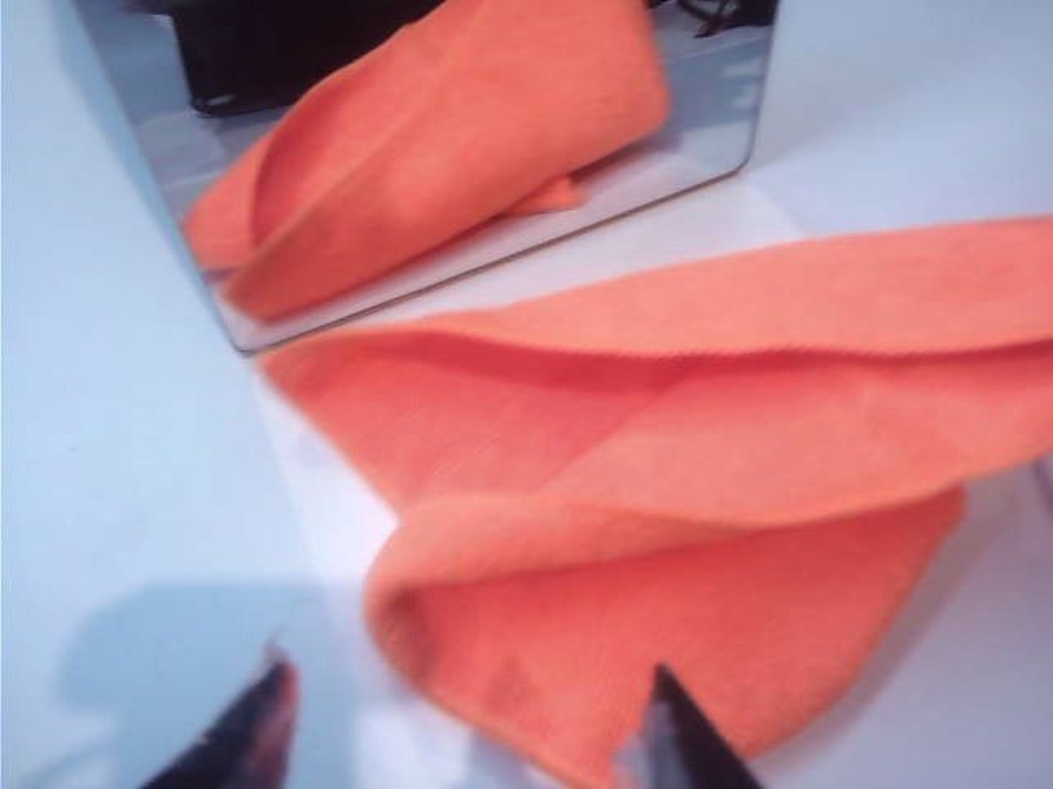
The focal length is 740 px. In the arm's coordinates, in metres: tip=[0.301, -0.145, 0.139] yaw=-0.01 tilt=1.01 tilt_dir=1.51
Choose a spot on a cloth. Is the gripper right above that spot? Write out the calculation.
Cloth: pixel (693, 467)
Spot straight below the gripper: (463, 752)
Offset right in the image: about 0.052 m
Offset up in the image: about 0.063 m
Image right, in the arm's axes = (cos(yaw), sin(yaw)) = (cos(-0.01), sin(-0.01)) = (1.000, -0.010)
Image up, in the arm's axes = (-sin(yaw), cos(yaw)) = (0.010, 1.000)
Move = offset right * image right + offset up * image up = 0.052 * (1.000, -0.010) + 0.063 * (0.010, 1.000) = (0.053, 0.062) m
Target = tip + move = (0.301, -0.145) + (0.053, 0.062) = (0.354, -0.083) m
Length of the move = sqrt(0.053^2 + 0.062^2) = 0.082 m
Lined up (within 0.02 m)? 0.082 >= 0.02, so no
